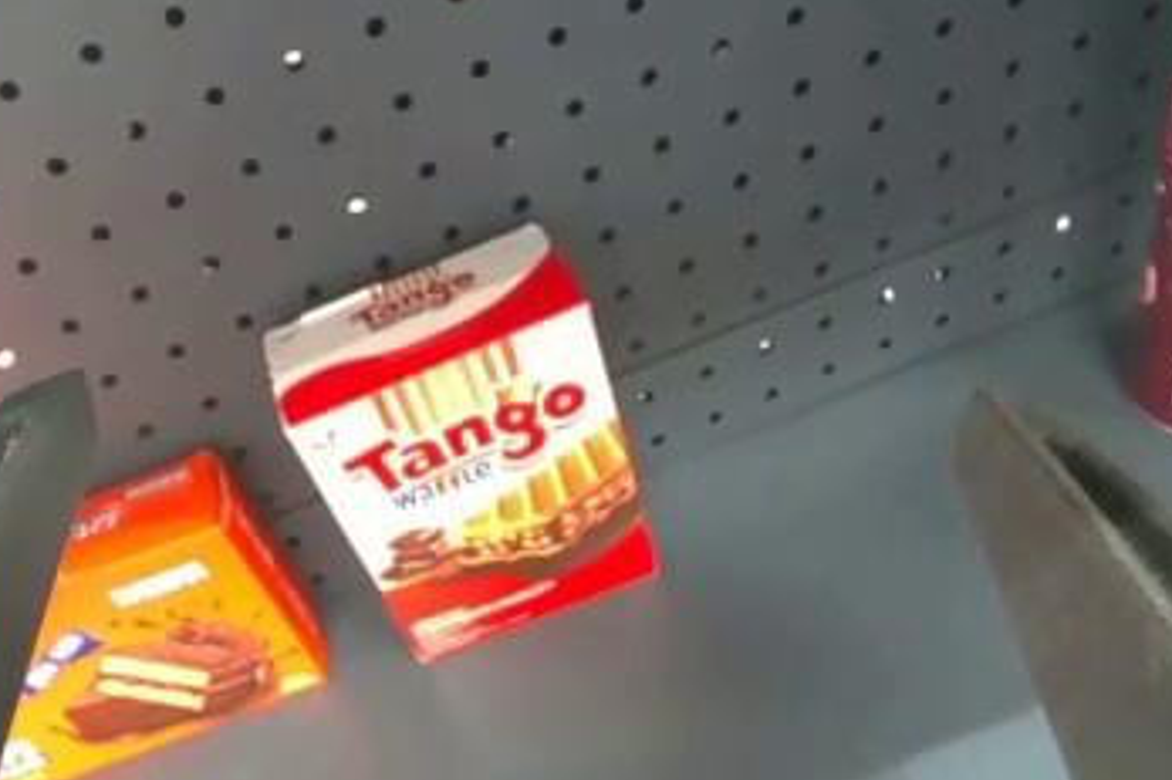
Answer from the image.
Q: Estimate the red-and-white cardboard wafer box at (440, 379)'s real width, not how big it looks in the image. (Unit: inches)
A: 3.5in.
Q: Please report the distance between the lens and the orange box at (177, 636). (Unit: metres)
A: 0.354m.
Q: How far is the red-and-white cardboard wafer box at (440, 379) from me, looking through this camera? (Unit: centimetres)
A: 30.2cm.
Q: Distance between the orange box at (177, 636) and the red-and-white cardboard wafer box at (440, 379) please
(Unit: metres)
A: 0.124m.
